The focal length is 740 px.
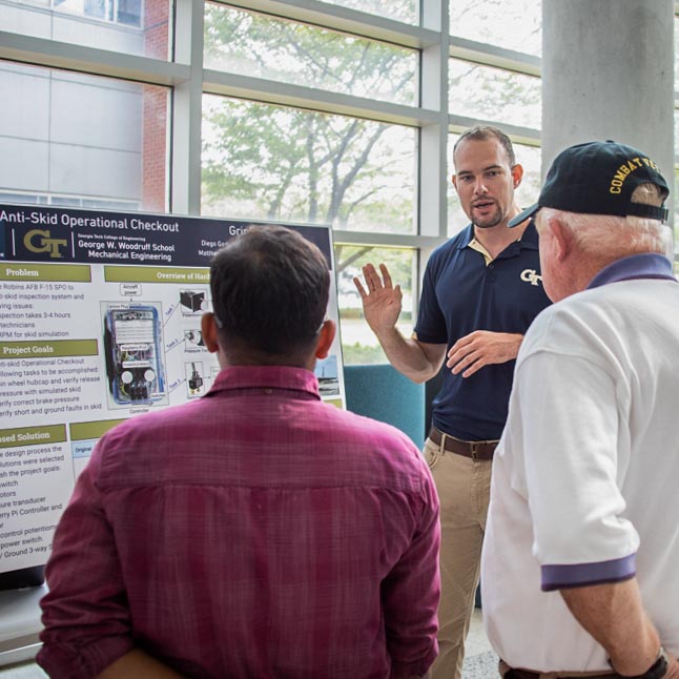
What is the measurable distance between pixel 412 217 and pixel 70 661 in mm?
3560

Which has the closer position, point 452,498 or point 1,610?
point 1,610

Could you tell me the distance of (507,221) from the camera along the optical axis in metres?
2.39

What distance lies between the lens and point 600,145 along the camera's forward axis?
1225 millimetres

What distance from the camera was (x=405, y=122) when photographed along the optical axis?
417 centimetres

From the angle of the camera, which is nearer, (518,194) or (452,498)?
(452,498)

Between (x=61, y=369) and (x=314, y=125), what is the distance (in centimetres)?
230

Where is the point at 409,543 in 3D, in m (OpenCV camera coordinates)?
(0.10, 0.30, 1.10)

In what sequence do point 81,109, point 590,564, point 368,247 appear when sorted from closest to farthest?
point 590,564 → point 81,109 → point 368,247

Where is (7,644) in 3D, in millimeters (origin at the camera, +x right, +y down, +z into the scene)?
(-803, 739, 1803)

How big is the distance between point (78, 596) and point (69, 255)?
4.41 feet

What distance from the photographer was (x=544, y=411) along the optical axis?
0.99m

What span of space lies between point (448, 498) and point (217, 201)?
197 centimetres

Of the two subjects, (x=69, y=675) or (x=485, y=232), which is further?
(x=485, y=232)

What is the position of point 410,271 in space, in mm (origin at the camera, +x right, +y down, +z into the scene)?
(406, -388, 4262)

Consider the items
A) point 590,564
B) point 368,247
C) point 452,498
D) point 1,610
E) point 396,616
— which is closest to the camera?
point 590,564

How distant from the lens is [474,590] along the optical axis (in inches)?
86.9

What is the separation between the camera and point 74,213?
7.17 ft

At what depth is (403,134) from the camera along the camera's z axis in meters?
4.22

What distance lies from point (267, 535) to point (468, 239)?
5.31ft

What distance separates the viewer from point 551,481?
3.15ft

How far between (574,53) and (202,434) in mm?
3383

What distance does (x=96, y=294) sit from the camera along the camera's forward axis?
2154mm
